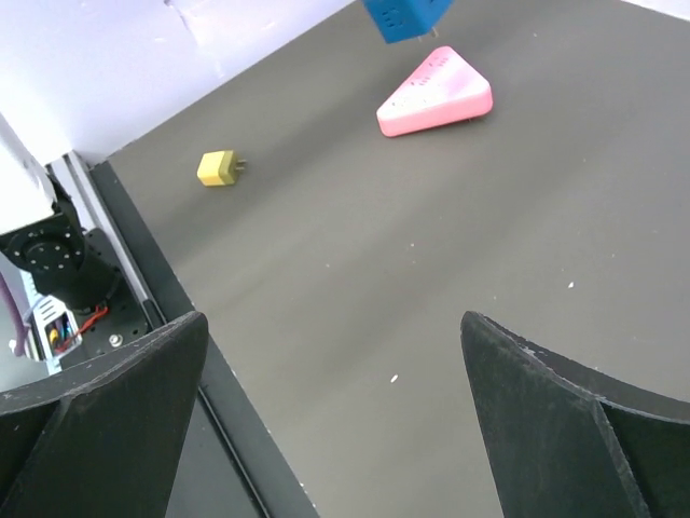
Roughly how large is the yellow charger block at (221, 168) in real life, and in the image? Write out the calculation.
Physical span ≈ 5.6 cm
Edges: (198, 168), (243, 168)
Apparent span = 243 − 198 = 45 px
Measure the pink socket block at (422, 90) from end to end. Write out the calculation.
Physical span ≈ 11.5 cm
Edges: (386, 100), (481, 76)
Apparent span = √((481 − 386)² + (100 − 76)²) = 98 px
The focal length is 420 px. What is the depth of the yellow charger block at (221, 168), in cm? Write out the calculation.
Depth = focal length × physical span ÷ apparent span = 420 × 5.6 ÷ 45 = 52.3 cm
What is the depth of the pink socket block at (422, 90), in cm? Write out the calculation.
Depth = focal length × physical span ÷ apparent span = 420 × 11.5 ÷ 98 = 49.3 cm
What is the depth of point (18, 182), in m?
0.353
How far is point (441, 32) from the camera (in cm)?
62.6
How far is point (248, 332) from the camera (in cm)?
43.9
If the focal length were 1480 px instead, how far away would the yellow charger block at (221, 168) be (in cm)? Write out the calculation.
Depth = focal length × physical span ÷ apparent span = 1480 × 5.6 ÷ 45 = 184.2 cm
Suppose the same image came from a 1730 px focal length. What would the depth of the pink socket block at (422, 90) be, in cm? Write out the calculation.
Depth = focal length × physical span ÷ apparent span = 1730 × 11.5 ÷ 98 = 203.0 cm
